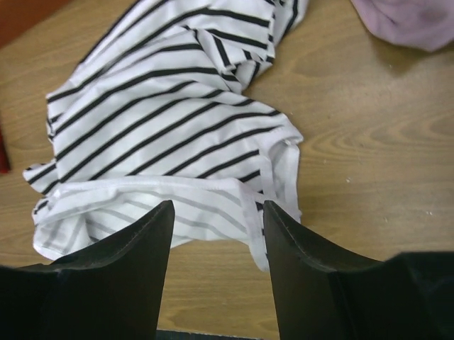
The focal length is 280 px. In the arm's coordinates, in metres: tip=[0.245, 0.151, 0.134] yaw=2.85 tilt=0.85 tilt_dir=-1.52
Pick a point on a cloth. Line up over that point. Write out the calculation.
Cloth: pixel (152, 123)
Where the gripper would land: (252, 190)
Gap right in the image ≈ -0.097 m
Gap up in the image ≈ 0.055 m
Image right, in the arm's axes = (cos(yaw), sin(yaw)) = (cos(2.85), sin(2.85)) = (-0.958, 0.287)
Image up, in the arm's axes = (-sin(yaw), cos(yaw)) = (-0.287, -0.958)
Move = gap right × image right + gap up × image up = -0.097 × (-0.958, 0.287) + 0.055 × (-0.287, -0.958) = (0.077, -0.081) m
New position = tip + move = (0.245, 0.151) + (0.077, -0.081) = (0.322, 0.070) m
Distance to move = √(0.077² + (-0.081)²) = 0.112 m
Lined up to begin with (within 0.02 m)? 0.112 ≥ 0.02, so no
